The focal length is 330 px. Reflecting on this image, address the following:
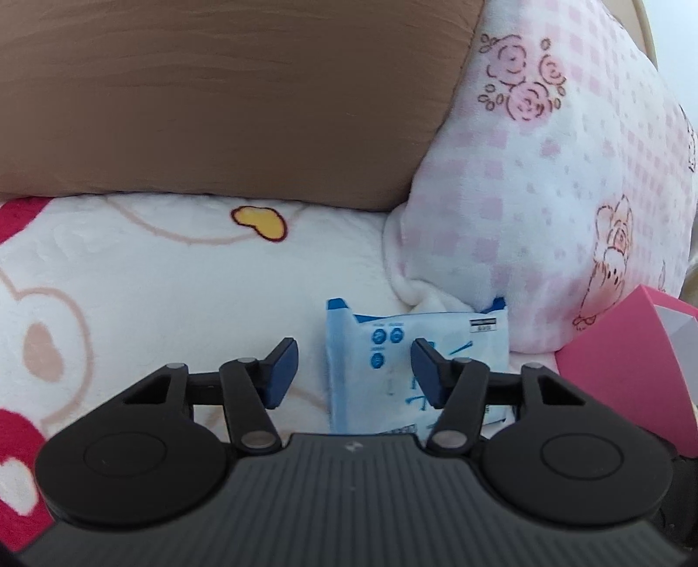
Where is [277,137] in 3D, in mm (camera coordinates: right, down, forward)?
(-46, -82, 188)

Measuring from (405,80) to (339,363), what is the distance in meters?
0.174

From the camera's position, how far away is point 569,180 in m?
0.198

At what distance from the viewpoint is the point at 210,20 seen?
4.78 inches

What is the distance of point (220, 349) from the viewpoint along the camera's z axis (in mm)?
155

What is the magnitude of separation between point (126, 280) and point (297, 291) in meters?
0.104

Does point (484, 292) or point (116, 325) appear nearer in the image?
point (116, 325)

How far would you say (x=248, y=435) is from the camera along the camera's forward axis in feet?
0.197

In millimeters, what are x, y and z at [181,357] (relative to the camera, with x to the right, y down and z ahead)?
(-86, 45, 144)

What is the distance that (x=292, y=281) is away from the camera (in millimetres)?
196

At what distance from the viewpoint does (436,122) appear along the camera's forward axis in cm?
21.2

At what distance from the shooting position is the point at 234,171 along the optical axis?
197 millimetres

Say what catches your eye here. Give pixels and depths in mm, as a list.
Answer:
- white fleece blanket (175, 271): 168 mm

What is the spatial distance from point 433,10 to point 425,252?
0.536 feet

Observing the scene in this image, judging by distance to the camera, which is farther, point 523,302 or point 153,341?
point 523,302

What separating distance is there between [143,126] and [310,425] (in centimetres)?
19.2

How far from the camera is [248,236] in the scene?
0.663ft

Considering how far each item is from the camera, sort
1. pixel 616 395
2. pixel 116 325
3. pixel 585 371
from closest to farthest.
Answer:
pixel 116 325
pixel 616 395
pixel 585 371
